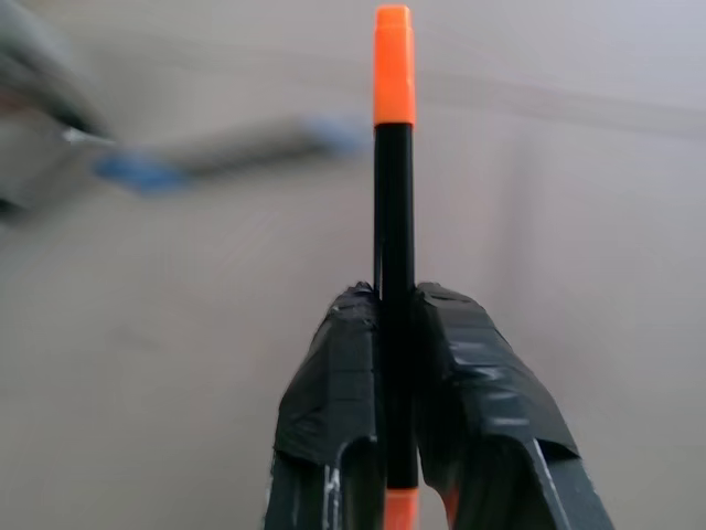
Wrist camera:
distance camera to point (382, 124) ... 93 millimeters
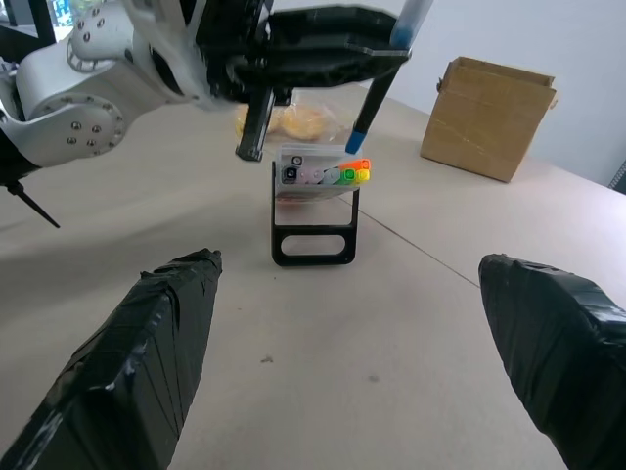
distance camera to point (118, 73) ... 224 millimeters
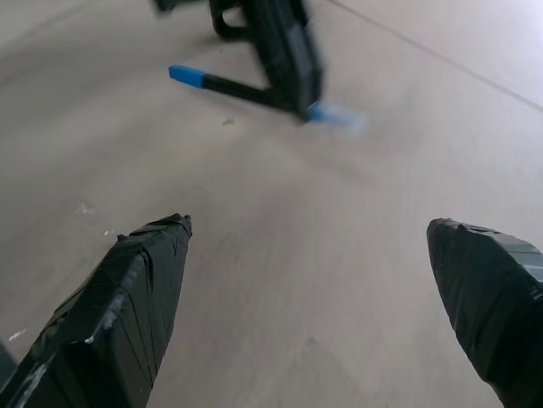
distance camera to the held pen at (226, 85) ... 225 millimeters
